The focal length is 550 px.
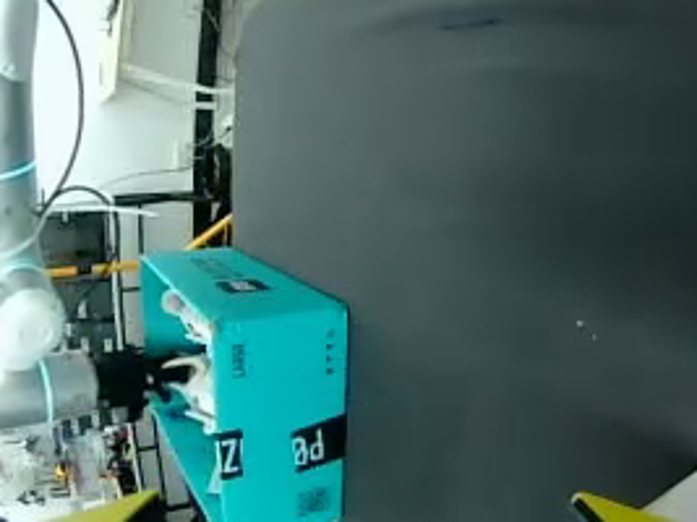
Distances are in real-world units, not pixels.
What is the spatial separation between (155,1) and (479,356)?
3.364 meters

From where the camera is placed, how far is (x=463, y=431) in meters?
0.451

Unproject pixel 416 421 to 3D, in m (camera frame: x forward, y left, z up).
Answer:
(0.509, -0.065, -0.153)

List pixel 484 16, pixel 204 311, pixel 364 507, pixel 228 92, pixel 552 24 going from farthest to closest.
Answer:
pixel 228 92, pixel 364 507, pixel 204 311, pixel 484 16, pixel 552 24

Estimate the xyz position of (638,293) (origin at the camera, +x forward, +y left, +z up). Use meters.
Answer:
(0.304, -0.178, -0.017)

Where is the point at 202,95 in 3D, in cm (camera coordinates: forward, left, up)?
(328.2, 91.7, 105.6)

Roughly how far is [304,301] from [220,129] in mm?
2826

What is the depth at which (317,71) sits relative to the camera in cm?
63.0

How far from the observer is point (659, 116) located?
28.2cm

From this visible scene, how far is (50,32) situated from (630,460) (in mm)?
3424

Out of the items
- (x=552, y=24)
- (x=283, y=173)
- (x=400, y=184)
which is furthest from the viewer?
(x=283, y=173)

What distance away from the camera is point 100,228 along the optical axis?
106.18 inches

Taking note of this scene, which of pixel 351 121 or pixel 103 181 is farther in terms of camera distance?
pixel 103 181

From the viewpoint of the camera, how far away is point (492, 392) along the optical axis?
1.381 feet

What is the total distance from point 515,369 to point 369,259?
21.0 centimetres

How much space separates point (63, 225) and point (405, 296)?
8.517 ft

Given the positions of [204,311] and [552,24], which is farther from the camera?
[204,311]

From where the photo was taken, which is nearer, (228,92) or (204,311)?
(204,311)

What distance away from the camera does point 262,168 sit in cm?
78.9

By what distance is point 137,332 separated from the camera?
3.130 m

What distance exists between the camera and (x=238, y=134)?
2.838ft

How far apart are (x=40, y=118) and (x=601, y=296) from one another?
3.256 meters

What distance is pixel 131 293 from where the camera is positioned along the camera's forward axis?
3.084m
